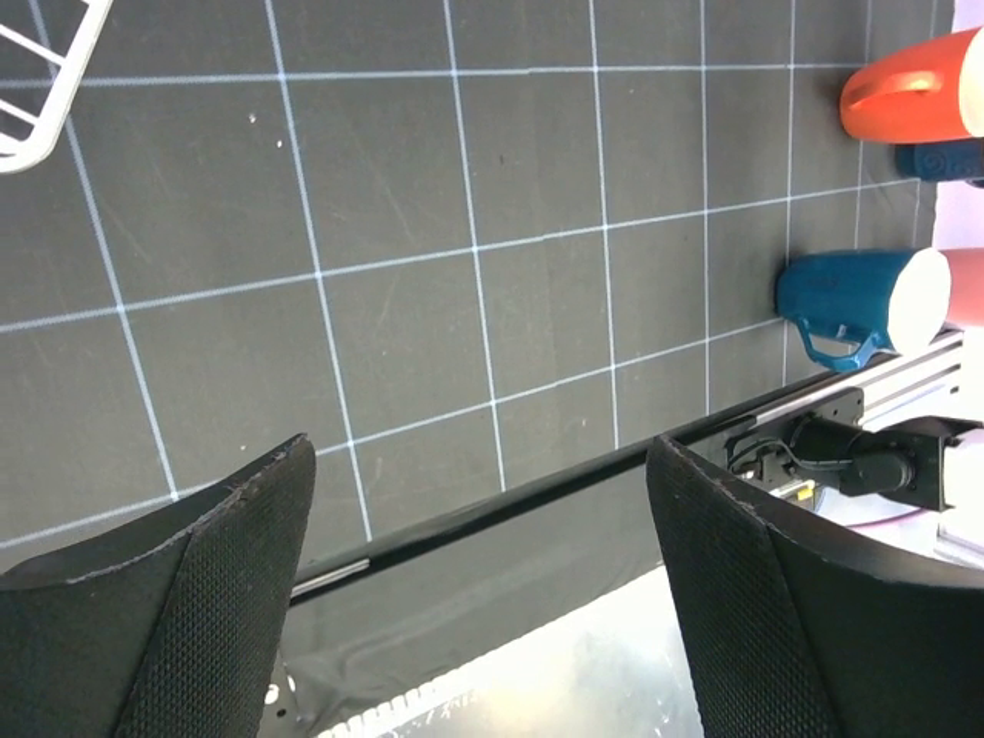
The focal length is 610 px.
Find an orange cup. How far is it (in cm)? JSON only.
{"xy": [920, 96], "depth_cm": 47.2}
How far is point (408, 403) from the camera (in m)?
0.401
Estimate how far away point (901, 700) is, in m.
0.063
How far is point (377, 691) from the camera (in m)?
0.428
